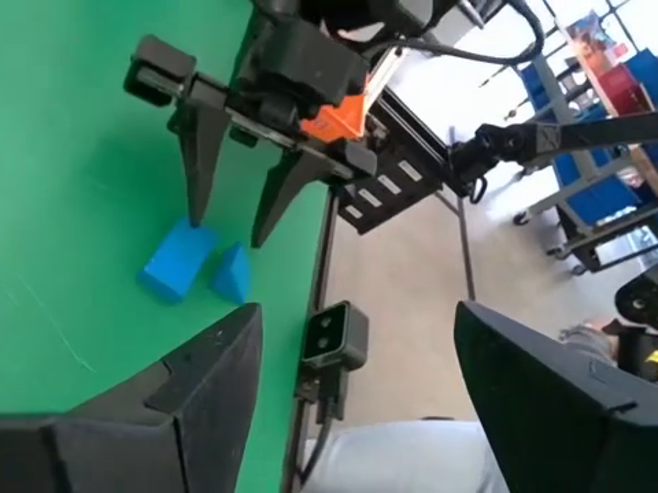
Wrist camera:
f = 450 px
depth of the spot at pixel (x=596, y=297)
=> 427.8 centimeters
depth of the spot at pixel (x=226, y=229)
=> 35.1 centimeters
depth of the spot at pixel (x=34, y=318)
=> 22.9 centimeters
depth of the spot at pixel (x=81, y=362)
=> 23.4 centimeters
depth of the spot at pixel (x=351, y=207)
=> 78.0 centimeters
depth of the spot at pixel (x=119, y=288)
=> 26.8 centimeters
